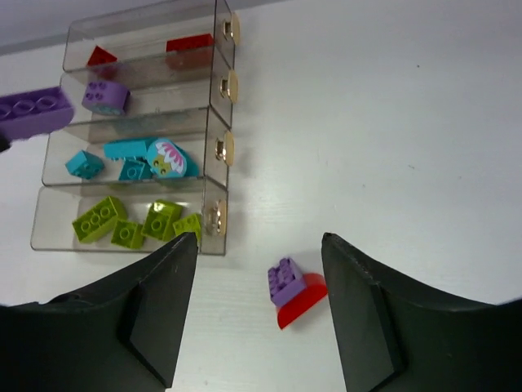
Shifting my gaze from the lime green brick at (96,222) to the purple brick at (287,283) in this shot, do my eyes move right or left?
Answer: Right.
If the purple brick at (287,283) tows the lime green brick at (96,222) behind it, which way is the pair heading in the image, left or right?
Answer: Right.
